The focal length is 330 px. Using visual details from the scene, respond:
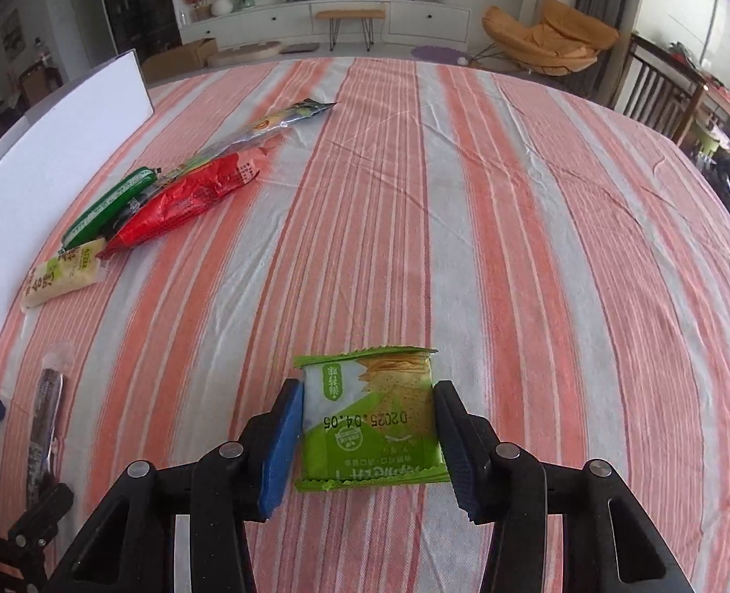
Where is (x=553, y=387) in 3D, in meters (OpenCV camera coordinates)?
(0.089, 0.042, 0.131)

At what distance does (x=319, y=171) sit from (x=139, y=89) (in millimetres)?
296

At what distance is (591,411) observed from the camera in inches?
4.83

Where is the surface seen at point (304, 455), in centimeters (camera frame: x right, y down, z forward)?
(-2.0, 5.3, 9.9)

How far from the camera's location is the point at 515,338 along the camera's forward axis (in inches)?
5.68

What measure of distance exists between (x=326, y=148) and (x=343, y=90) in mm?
121

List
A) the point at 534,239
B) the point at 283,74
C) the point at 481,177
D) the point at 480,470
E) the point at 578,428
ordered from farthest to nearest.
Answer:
the point at 283,74 → the point at 481,177 → the point at 534,239 → the point at 578,428 → the point at 480,470

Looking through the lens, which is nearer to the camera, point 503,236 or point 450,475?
point 450,475

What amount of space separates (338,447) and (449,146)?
225 mm

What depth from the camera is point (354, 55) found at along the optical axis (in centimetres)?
173.5

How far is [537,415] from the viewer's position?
0.124 meters

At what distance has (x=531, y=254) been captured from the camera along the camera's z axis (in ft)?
0.567

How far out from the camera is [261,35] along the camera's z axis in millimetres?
1862

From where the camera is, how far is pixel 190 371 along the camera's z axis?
0.443 feet

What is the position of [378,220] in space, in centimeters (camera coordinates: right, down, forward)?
(0.8, -4.4, 18.5)

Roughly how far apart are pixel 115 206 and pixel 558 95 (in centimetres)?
53.2

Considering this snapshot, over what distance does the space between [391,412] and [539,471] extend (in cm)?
5.3

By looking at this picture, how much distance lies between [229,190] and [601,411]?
0.246m

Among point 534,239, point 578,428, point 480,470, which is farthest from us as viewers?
point 534,239

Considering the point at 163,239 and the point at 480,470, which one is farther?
the point at 163,239

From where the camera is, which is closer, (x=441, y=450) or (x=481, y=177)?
(x=441, y=450)

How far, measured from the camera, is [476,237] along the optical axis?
17.8 centimetres

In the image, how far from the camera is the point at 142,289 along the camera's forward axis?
0.160m
